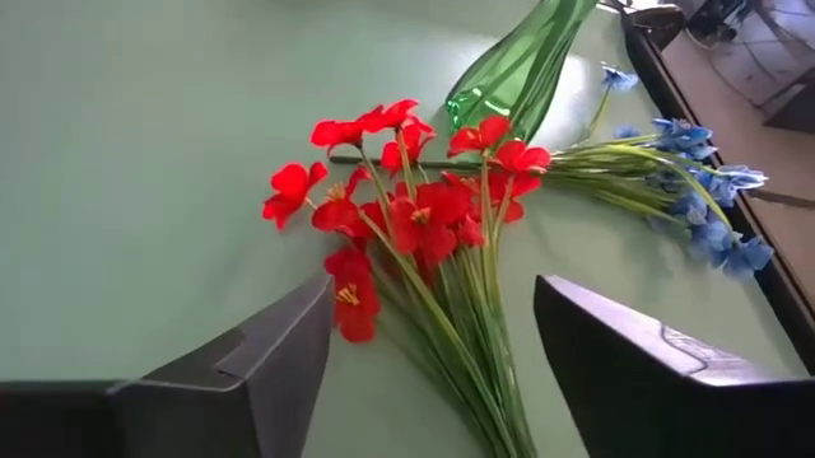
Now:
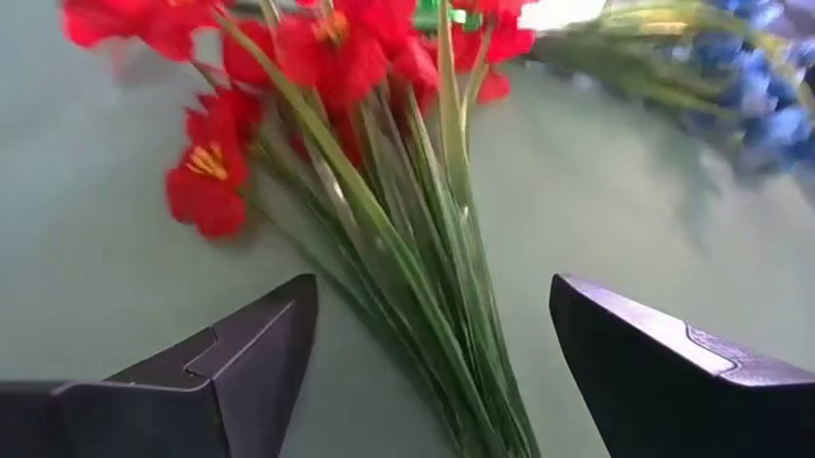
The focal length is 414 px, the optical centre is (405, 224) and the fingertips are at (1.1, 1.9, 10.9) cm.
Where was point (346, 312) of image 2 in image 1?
[429, 387]
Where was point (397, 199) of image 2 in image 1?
[459, 316]
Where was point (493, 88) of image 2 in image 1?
[514, 211]
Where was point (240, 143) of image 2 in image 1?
[365, 281]
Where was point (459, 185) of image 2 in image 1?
[495, 304]
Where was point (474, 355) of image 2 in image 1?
[503, 406]
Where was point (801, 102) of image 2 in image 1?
[725, 221]
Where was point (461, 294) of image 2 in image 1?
[496, 371]
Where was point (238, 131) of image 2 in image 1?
[364, 272]
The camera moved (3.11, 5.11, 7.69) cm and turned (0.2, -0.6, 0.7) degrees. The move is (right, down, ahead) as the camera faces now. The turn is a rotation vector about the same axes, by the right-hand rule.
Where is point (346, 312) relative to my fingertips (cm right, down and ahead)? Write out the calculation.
Same point in image 1: (429, 387)
Lens distortion: small
With the camera's turn undone = (429, 387) rotated by (-0.2, 0.6, -0.7) degrees = (435, 388)
Shift in x = 435 - 346 = 89 px
Pixels from centre = 435 - 405 = 30 px
Depth = (focal length · move right - pixels from centre · move ahead) / shift = (414 · 3.11 - 30 · 7.69) / 89 = (1287.54 - 230.7) / 89 = 1056.84 / 89 = 11.9 cm
Right of the camera = (x - centre x) · depth / focal length = (346 - 405) · 11.9 / 414 = -1.7 cm
Down from the camera = (y - centre y) · depth / focal length = (312 - 224) · 11.9 / 414 = 2.5 cm
Offset = (right, down, depth) - fingertips = (-1.7, 2.5, 11.9) - (1.1, 1.9, 10.9) = (-2.8, 0.6, 1.0) cm
If I closed now, would that point be between the fingertips? maybe
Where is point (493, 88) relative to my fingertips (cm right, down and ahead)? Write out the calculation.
Same point in image 1: (514, 211)
Lens distortion: small
With the camera's turn undone = (514, 211) rotated by (-0.2, 0.6, -0.7) degrees = (518, 211)
Shift in y = 211 - 88 = 123 px
Pixels from centre = 211 - 224 = -13 px
Depth = (focal length · move down - pixels from centre · move ahead) / shift = (414 · 5.11 - (-13) · 7.69) / 123 = (2115.54 - (-99.97)) / 123 = 2215.51 / 123 = 18.0 cm
Right of the camera = (x - centre x) · depth / focal length = (493 - 405) · 18.0 / 414 = 3.8 cm
Down from the camera = (y - centre y) · depth / focal length = (88 - 224) · 18.0 / 414 = -5.9 cm
Offset = (right, down, depth) - fingertips = (3.8, -5.9, 18.0) - (1.1, 1.9, 10.9) = (2.7, -7.8, 7.1) cm
If I closed now, would that point be between the fingertips? no
